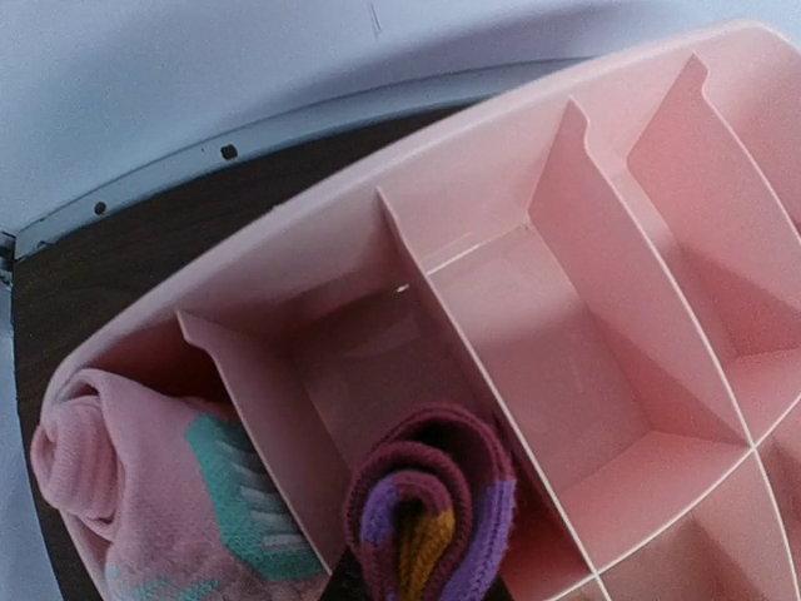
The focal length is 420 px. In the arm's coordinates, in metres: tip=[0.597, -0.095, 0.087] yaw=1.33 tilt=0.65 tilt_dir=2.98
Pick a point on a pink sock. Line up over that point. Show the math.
Pink sock: pixel (163, 475)
Going straight down, the gripper lands at: (415, 532)
Gap right in the image: about -0.054 m
Gap up in the image: about 0.013 m
Image right, in the arm's axes = (cos(yaw), sin(yaw)) = (cos(1.33), sin(1.33)) = (0.238, 0.971)
Image up, in the arm's axes = (-sin(yaw), cos(yaw)) = (-0.971, 0.238)
Move = gap right * image right + gap up * image up = -0.054 * (0.238, 0.971) + 0.013 * (-0.971, 0.238) = (-0.025, -0.049) m
New position = tip + move = (0.597, -0.095) + (-0.025, -0.049) = (0.572, -0.144) m
Length of the move = sqrt((-0.025)^2 + (-0.049)^2) = 0.055 m
Lined up before moving (within 0.02 m)? 0.055 >= 0.02, so no
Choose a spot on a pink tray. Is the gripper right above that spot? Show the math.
Pink tray: pixel (566, 262)
Going straight down, the gripper lands at: (415, 532)
Gap right in the image: about 0.056 m
Gap up in the image: about 0.087 m
Image right, in the arm's axes = (cos(yaw), sin(yaw)) = (cos(1.33), sin(1.33)) = (0.238, 0.971)
Image up, in the arm's axes = (-sin(yaw), cos(yaw)) = (-0.971, 0.238)
Move = gap right * image right + gap up * image up = 0.056 * (0.238, 0.971) + 0.087 * (-0.971, 0.238) = (-0.071, 0.075) m
New position = tip + move = (0.597, -0.095) + (-0.071, 0.075) = (0.526, -0.020) m
Length of the move = sqrt((-0.071)^2 + 0.075^2) = 0.103 m
Lined up (within 0.02 m)? 0.103 >= 0.02, so no
